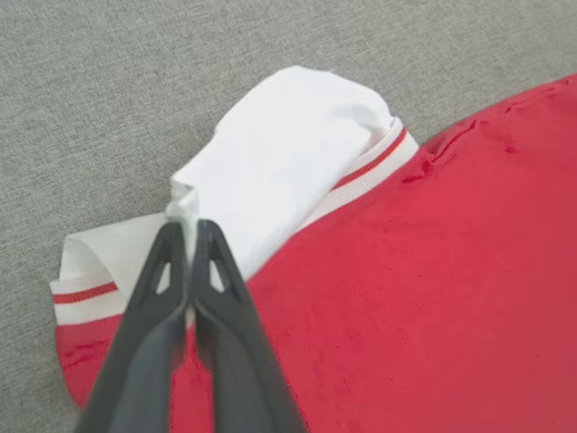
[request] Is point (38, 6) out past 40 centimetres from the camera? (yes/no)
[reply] no
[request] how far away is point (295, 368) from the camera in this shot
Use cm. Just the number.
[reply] 18.7
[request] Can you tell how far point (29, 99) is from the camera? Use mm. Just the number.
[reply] 169
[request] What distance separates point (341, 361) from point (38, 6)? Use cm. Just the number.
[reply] 20.5
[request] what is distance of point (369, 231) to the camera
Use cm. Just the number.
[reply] 21.9
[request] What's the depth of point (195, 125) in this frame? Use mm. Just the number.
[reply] 197
